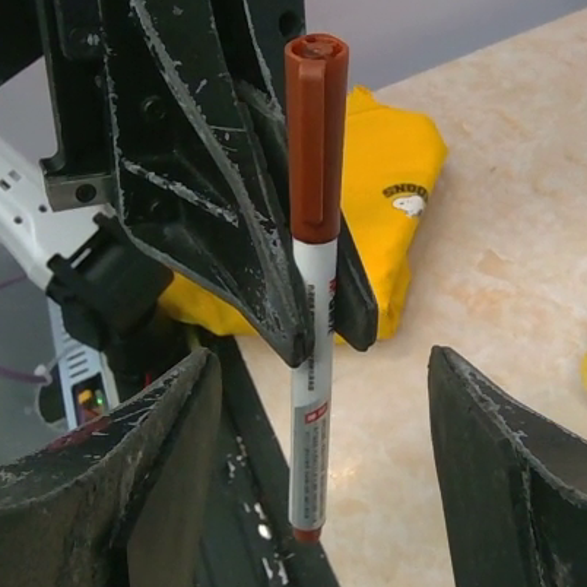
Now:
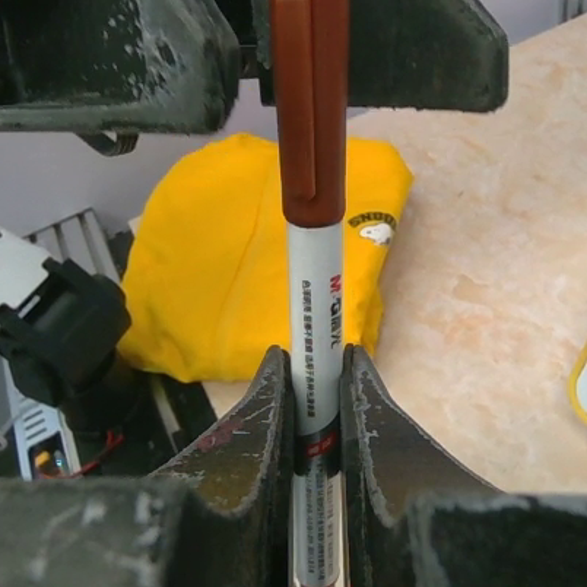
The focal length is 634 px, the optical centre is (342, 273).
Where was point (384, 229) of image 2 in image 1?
[417, 201]
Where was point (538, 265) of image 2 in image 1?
[563, 245]
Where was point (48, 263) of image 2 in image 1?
[99, 218]
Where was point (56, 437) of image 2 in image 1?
[97, 377]
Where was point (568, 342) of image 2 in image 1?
[586, 322]
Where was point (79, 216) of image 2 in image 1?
hidden
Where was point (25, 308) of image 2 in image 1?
[77, 259]
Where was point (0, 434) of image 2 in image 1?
[46, 371]
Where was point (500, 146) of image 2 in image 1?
[535, 124]
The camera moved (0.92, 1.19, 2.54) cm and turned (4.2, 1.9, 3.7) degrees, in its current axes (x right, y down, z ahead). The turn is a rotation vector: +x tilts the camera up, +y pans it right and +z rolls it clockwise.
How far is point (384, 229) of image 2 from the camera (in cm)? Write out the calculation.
Same point in image 1: (417, 201)
Lens distortion: small
Corrected for the turn = (417, 201) rotated by (-4.2, -1.9, -3.7) degrees = (392, 244)
Disparity in y = 244 - 229 = 15 px
Pixels from centre = 244 - 273 = -29 px
Depth = (focal length * move down - pixels from centre * move ahead) / disparity = (634 * 1.19 - (-29) * 2.54) / 15 = (754.46 - (-73.66)) / 15 = 828.12 / 15 = 55.2 cm
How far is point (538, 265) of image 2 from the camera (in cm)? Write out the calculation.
Same point in image 1: (563, 245)
Lens distortion: small
Corrected for the turn = (563, 245) rotated by (-4.2, -1.9, -3.7) degrees = (539, 278)
Disparity in y = 278 - 265 = 13 px
Pixels from centre = 278 - 273 = 5 px
Depth = (focal length * move down - pixels from centre * move ahead) / disparity = (634 * 1.19 - 5 * 2.54) / 13 = (754.46 - 12.7) / 13 = 741.76 / 13 = 57.1 cm
